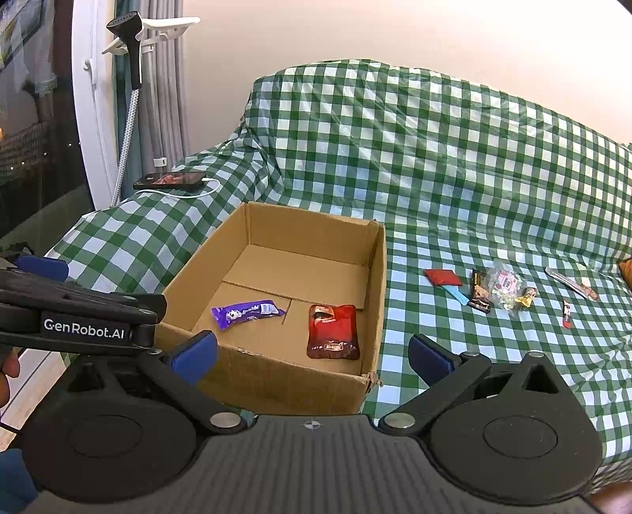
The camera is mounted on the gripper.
farther one between pixel column 176, row 250 and pixel column 317, row 388	pixel column 176, row 250
pixel column 339, row 316 distance to camera	0.464 metres
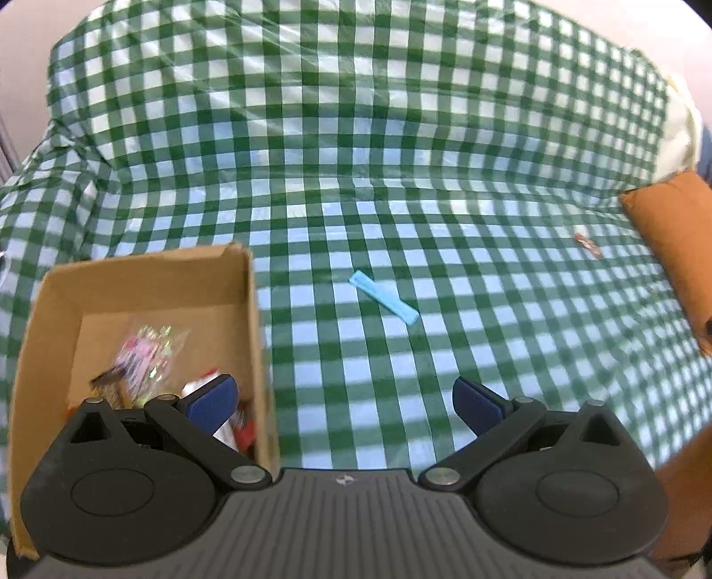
farther one between pixel column 188, row 258 and pixel column 579, row 117	pixel column 579, row 117
pixel column 144, row 205 distance to camera	0.514 metres
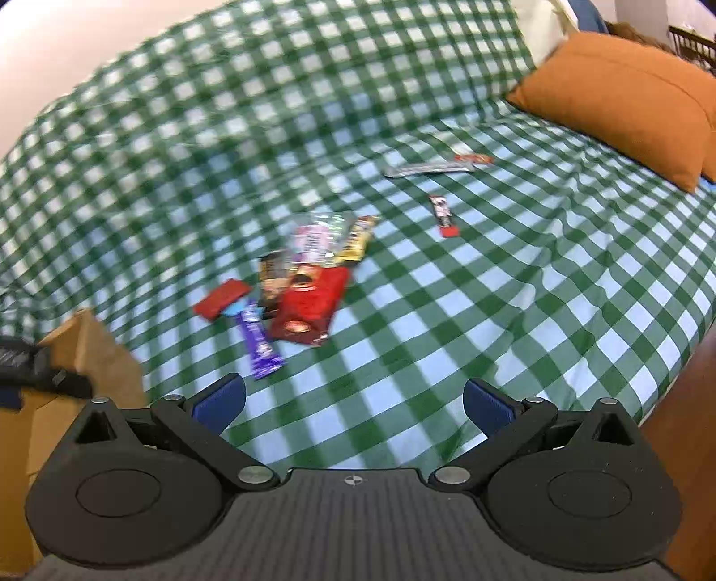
farther one between pixel column 517, row 73 and pixel column 560, row 342	pixel column 517, row 73
pixel column 479, row 325 distance to camera	0.333 metres
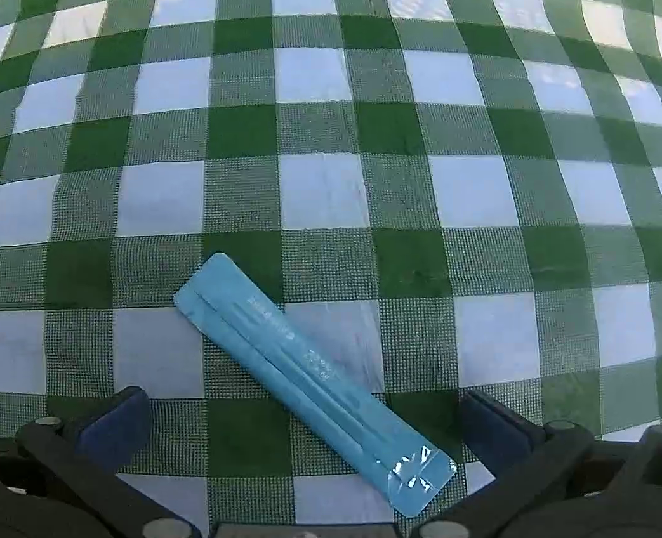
farther one between pixel column 218, row 107 and pixel column 464, row 353	pixel column 218, row 107
pixel column 284, row 531 distance to camera	0.059 metres
